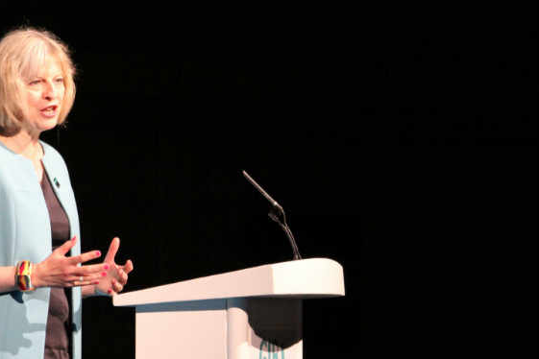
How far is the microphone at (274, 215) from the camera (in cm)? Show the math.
Opposite edges: (245, 170), (300, 259)
True span parallel to the image plane ≈ 22.5 cm
Span in the image = √((300 - 245)² + (259 - 170)²) = 105 px
Focal length ≈ 3310 px
Distance = focal length × true span / span in the image = 3310 × 22.5 / 105 = 709.3 cm
